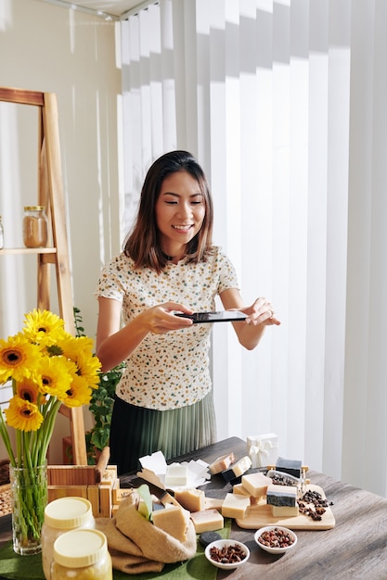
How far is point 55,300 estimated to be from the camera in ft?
10.3

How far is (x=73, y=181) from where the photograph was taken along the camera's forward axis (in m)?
3.20

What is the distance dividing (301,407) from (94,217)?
5.78ft

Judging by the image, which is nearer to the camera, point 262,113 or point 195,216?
point 195,216

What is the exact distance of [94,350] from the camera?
3459mm

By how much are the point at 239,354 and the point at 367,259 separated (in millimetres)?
916

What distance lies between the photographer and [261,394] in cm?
247

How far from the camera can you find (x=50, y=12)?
2.99m

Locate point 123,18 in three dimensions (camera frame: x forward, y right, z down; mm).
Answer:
(3164, -408, -1592)

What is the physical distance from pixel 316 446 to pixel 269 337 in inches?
19.6

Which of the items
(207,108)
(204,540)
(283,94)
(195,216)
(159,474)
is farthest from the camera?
(207,108)

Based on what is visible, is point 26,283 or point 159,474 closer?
point 159,474

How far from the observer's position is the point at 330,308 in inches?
80.3

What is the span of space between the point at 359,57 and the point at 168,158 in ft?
2.44

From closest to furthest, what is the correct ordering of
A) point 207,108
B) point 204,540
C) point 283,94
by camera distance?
point 204,540
point 283,94
point 207,108

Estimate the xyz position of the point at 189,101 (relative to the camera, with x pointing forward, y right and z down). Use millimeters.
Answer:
(2674, -18, -936)

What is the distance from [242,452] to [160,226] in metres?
0.77

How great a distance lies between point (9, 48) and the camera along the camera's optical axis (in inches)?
112

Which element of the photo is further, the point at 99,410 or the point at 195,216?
the point at 99,410

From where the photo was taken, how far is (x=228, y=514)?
1225 mm

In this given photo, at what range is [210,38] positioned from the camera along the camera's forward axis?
2.50m

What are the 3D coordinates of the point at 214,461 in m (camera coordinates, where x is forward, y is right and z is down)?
(1.50, 0.06, 0.48)

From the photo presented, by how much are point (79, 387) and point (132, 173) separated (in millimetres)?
2401
